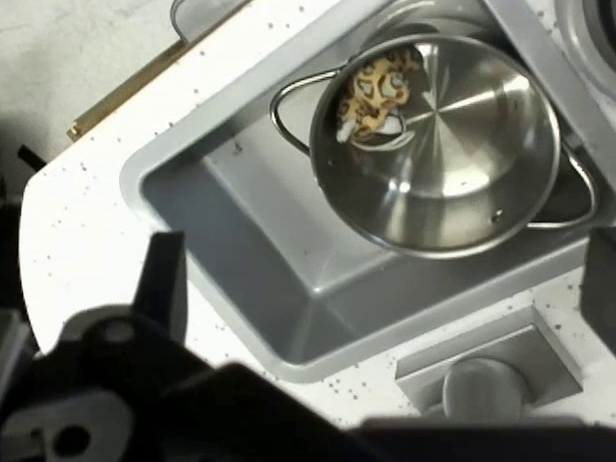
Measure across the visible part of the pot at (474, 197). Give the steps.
Real size ~ 13.3 cm
Edges: (310, 139), (560, 152)
Size in the image = sqrt((560 - 310)**2 + (152 - 139)**2) = 250 px
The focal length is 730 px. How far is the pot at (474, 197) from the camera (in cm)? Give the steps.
Depth = focal length * real size / size in the image = 730 * 13.3 / 250 = 38.8 cm
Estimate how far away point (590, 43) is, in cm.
33.3
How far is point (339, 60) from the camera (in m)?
0.402
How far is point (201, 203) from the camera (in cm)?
50.3
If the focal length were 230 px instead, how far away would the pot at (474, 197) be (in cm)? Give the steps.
Depth = focal length * real size / size in the image = 230 * 13.3 / 250 = 12.2 cm
